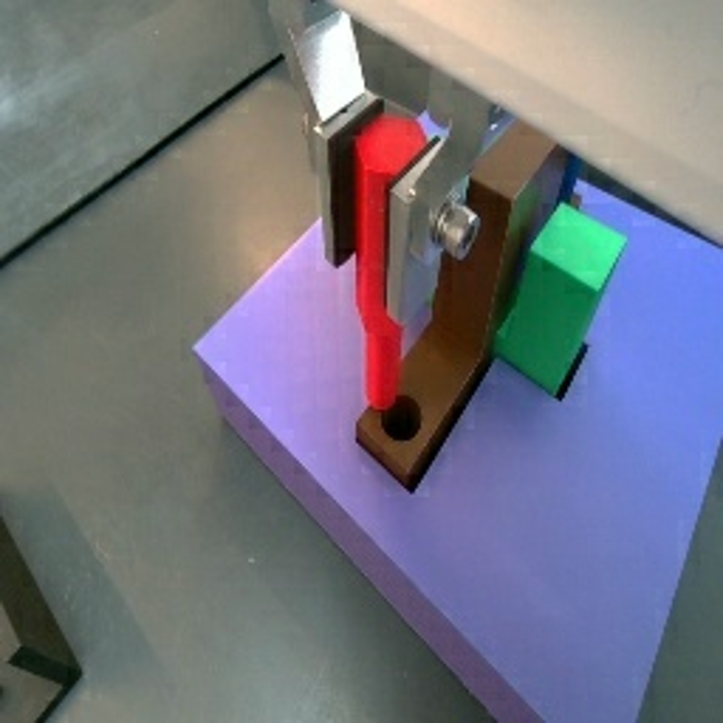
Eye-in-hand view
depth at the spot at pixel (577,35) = 6.0 cm.
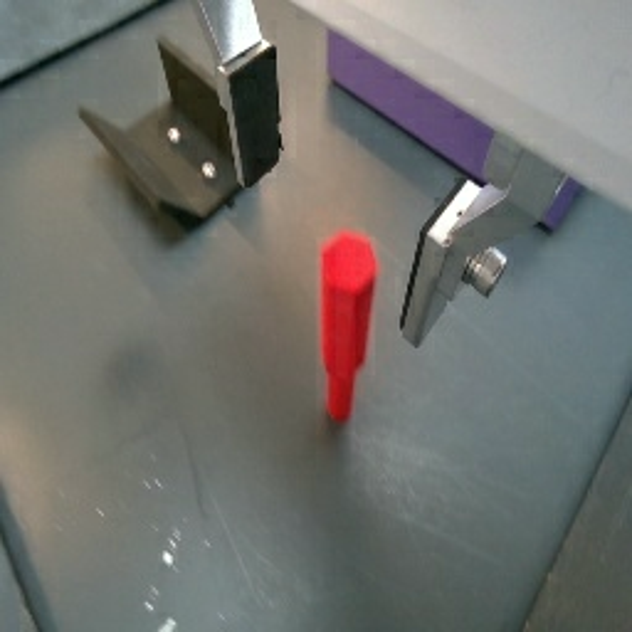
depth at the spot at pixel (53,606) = 18.7 cm.
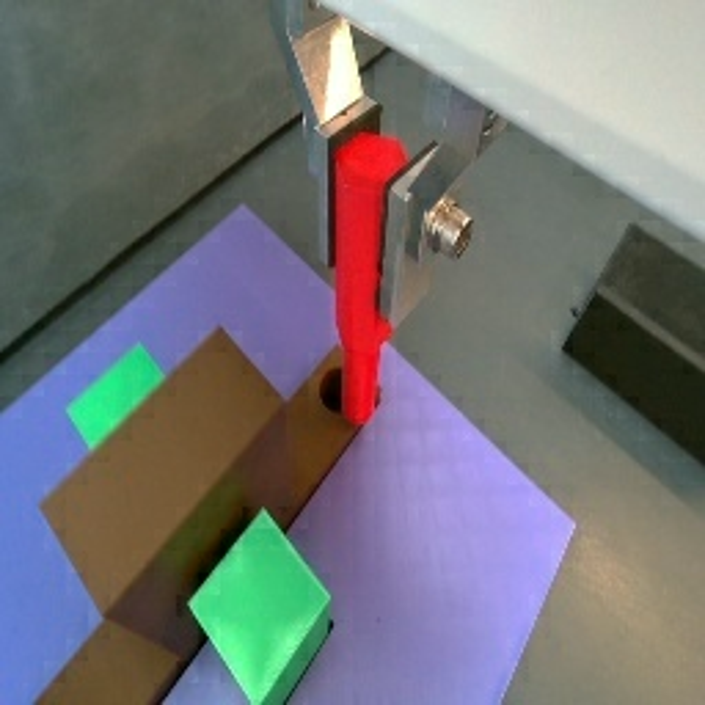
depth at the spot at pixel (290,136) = 39.2 cm.
